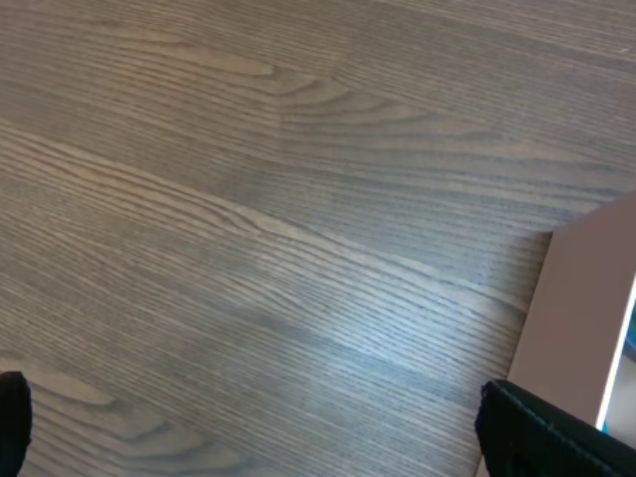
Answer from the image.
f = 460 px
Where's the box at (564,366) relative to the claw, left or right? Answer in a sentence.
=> To line up with the box at (564,366), the gripper must shift right.
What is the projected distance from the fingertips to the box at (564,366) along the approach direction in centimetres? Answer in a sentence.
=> The forward distance from the fingertips along the gripper's pointing direction to the box at (564,366) is 11.4 cm.
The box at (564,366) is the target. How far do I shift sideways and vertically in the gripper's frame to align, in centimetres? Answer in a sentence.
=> The alignment correction needed for the box at (564,366) in the end effector's frame is 16.2 cm to the right and 9.6 cm down.
